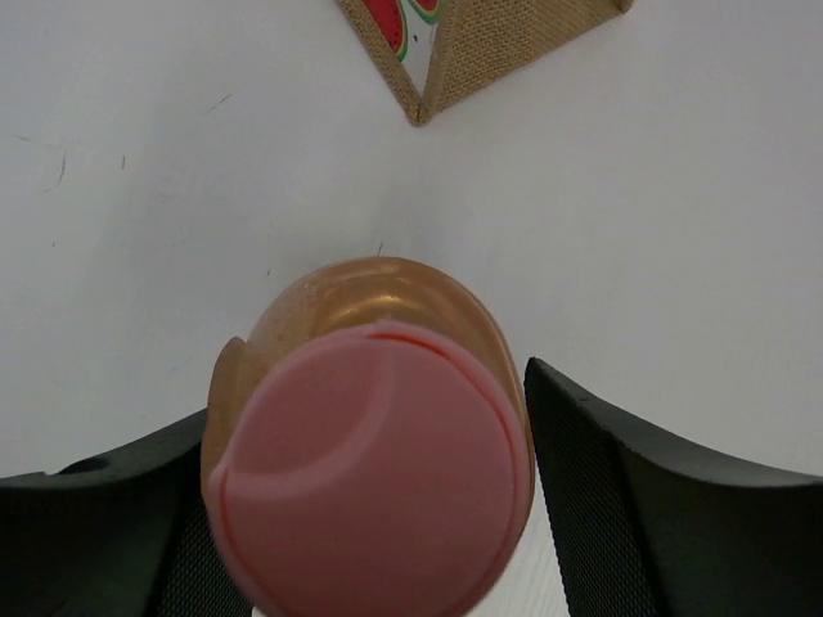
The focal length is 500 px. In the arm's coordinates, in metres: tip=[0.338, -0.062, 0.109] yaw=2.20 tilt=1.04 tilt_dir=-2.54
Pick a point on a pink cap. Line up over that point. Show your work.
Pink cap: pixel (374, 450)
Where the gripper would land: (409, 372)
Offset right in the picture ≈ -0.008 m
Offset up in the picture ≈ -0.014 m
Picture right, in the arm's axes = (cos(yaw), sin(yaw)) = (cos(2.20), sin(2.20)) = (-0.589, 0.808)
Picture up, in the arm's axes = (-sin(yaw), cos(yaw)) = (-0.808, -0.589)
Move = offset right × picture right + offset up × picture up = -0.008 × (-0.589, 0.808) + (-0.014) × (-0.808, -0.589) = (0.016, 0.002) m
Target = tip + move = (0.338, -0.062) + (0.016, 0.002) = (0.354, -0.060) m
Length of the move = √(0.016² + 0.002²) = 0.016 m
Already lined up (within 0.02 m)? 0.016 < 0.02, so yes
